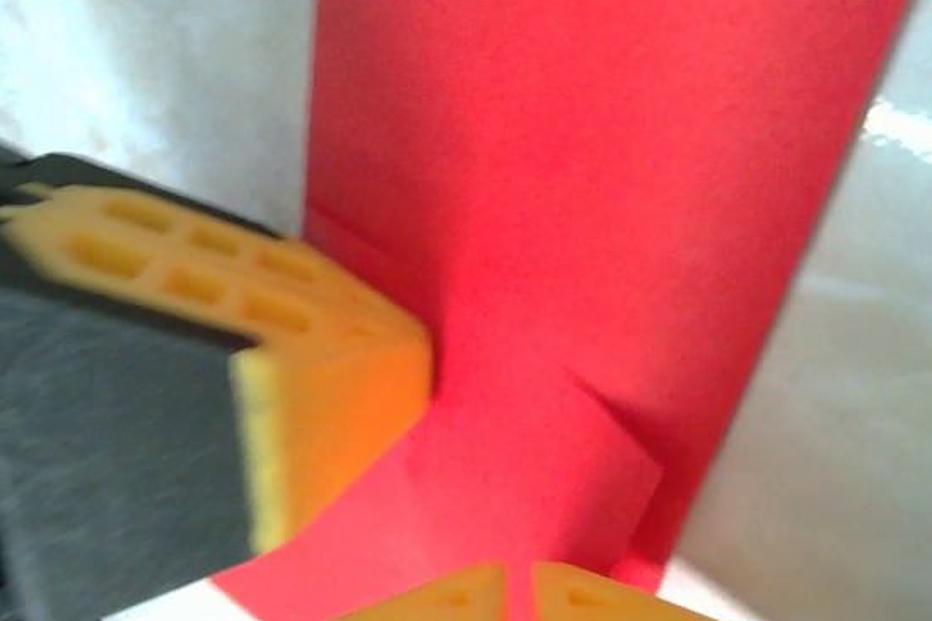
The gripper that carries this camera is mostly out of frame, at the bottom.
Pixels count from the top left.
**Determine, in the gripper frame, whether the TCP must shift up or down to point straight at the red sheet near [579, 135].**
Up.

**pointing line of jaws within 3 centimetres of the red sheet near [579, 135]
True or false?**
false

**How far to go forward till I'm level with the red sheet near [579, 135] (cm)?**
Roughly 2.5 centimetres.

